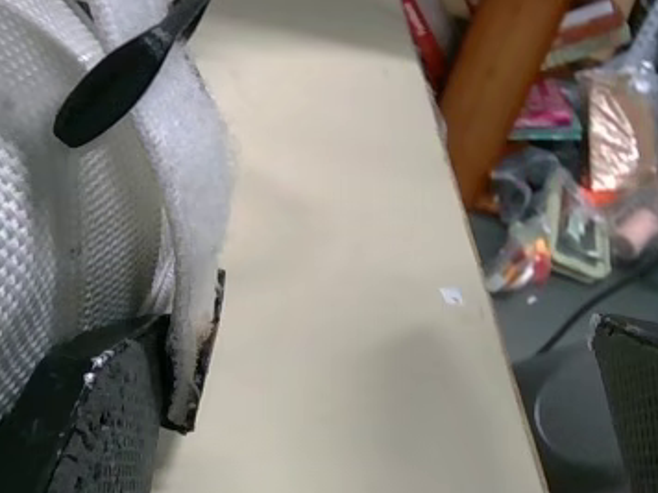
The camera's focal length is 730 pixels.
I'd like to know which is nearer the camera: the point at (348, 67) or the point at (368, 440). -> point at (368, 440)
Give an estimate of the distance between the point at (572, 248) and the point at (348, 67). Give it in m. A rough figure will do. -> 1.28
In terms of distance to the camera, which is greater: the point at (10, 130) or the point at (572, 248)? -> point at (572, 248)
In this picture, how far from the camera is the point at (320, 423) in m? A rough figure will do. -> 0.12
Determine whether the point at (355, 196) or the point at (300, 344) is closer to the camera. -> point at (300, 344)
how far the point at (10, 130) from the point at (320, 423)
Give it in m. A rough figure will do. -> 0.06
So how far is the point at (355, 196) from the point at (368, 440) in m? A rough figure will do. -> 0.07
